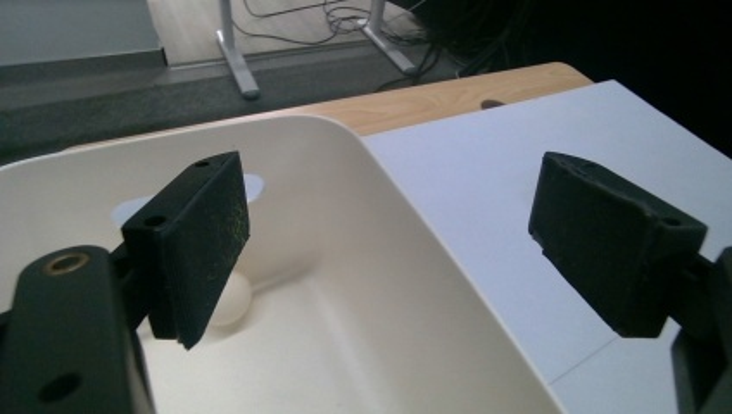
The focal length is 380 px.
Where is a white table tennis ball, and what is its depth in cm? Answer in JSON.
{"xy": [235, 299], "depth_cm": 27.0}
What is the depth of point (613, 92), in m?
0.61
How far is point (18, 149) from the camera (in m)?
1.22
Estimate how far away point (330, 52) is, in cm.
191.8
